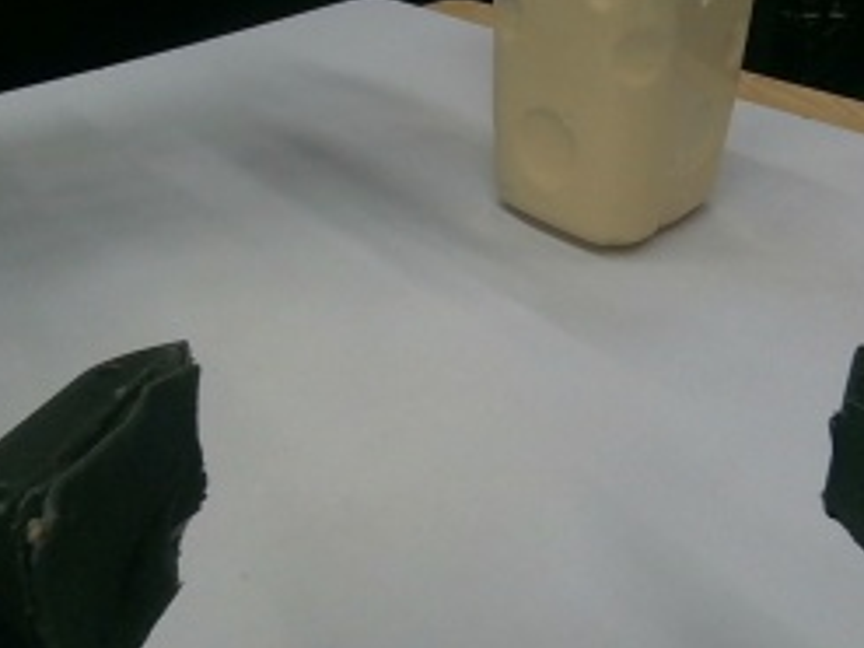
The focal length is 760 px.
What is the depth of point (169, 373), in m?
0.085
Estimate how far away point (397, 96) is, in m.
0.477
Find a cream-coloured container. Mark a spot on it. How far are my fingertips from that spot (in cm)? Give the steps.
Where the fingertips would meet: pixel (496, 387), depth ≈ 11.2 cm
Cream-coloured container: pixel (620, 47), depth ≈ 26.5 cm
Ahead = object depth − fingertip depth = 26.5 − 11.2 = 15.3 cm
Right of the fingertips ≈ 5.6 cm
Down from the fingertips ≈ -11.0 cm
Total distance = √(ahead² + right² + down²) = √(15.3² + 5.6² + (-11.0)²) = 19.7 cm
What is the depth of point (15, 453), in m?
0.069
